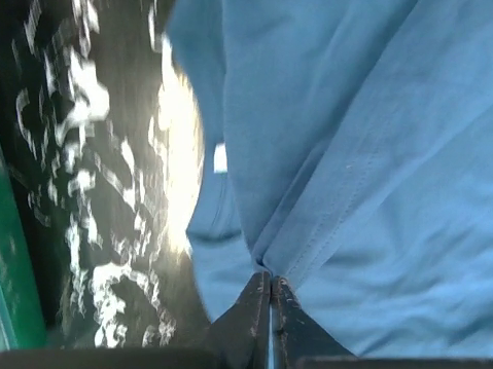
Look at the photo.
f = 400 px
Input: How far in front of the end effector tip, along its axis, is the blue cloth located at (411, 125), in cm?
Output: 12.9 cm
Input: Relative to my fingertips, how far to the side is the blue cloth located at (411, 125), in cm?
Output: right 8.4 cm
